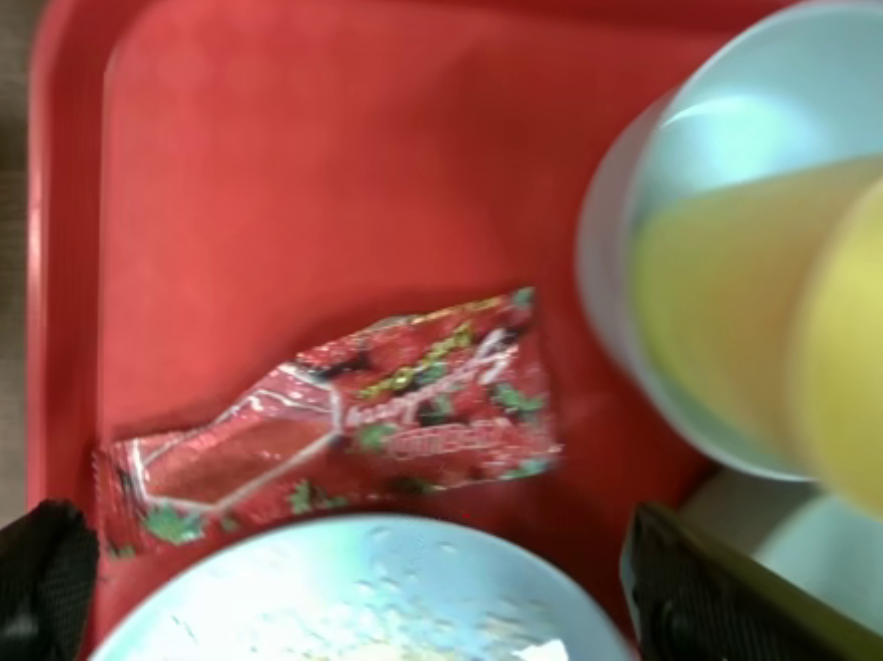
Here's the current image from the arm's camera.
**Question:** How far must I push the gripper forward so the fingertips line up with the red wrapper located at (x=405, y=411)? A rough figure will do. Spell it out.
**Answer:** Ninety-seven millimetres

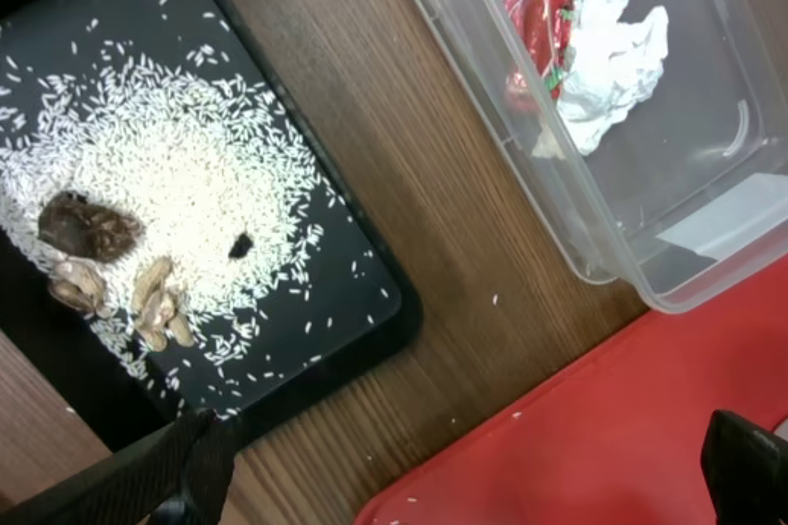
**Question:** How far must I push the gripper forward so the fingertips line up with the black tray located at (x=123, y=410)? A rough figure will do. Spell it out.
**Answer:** One hundred fifty-four millimetres

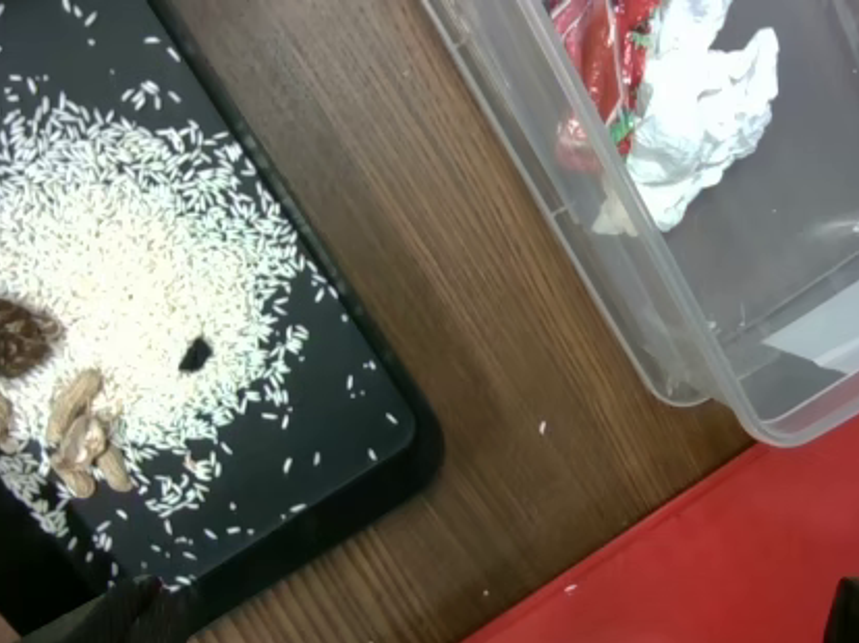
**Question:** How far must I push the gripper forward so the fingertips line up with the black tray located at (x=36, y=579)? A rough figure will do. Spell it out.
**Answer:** One hundred fifty-three millimetres

